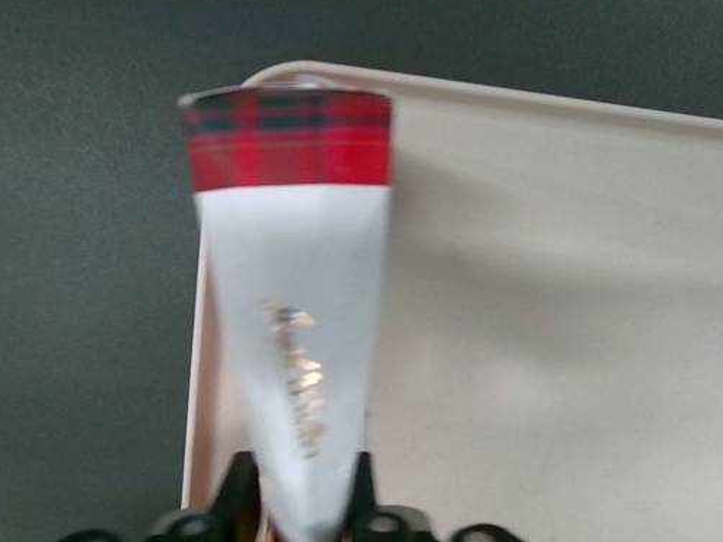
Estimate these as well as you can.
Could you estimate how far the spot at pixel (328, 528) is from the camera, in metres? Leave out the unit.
0.119
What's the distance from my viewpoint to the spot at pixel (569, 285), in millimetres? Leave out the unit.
223
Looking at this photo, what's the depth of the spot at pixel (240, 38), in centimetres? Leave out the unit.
20.0
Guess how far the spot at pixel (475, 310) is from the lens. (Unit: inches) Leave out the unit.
8.7
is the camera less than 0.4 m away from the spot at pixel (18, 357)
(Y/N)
Y
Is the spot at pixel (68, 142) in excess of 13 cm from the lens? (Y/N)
Y
